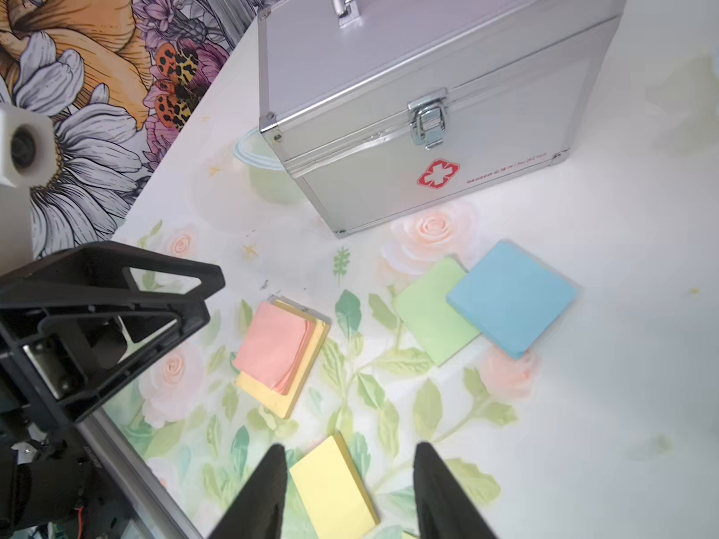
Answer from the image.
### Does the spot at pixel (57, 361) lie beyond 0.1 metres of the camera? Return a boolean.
True

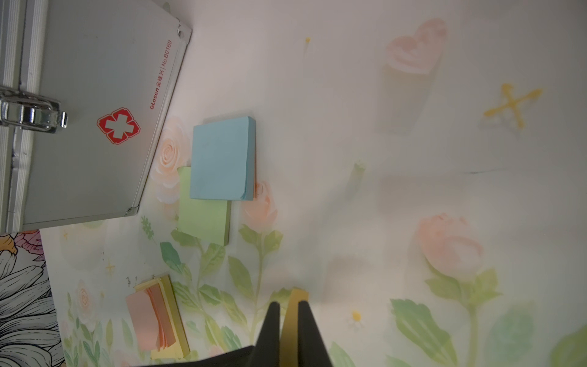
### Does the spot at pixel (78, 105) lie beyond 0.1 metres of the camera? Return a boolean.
True

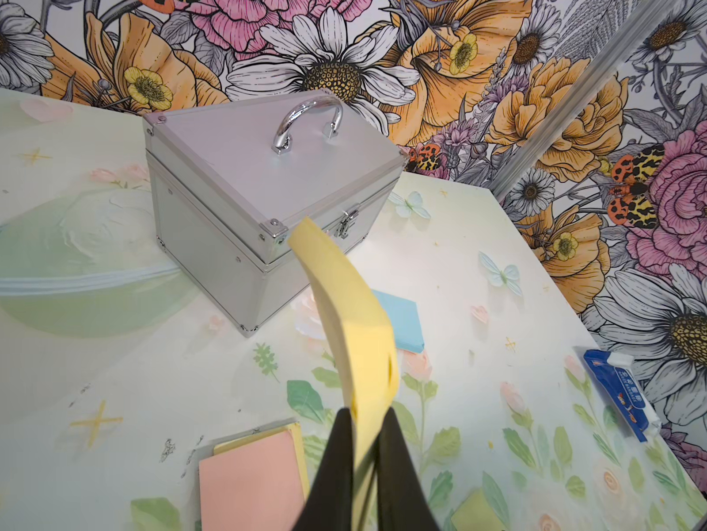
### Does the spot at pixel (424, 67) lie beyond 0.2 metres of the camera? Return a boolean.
True

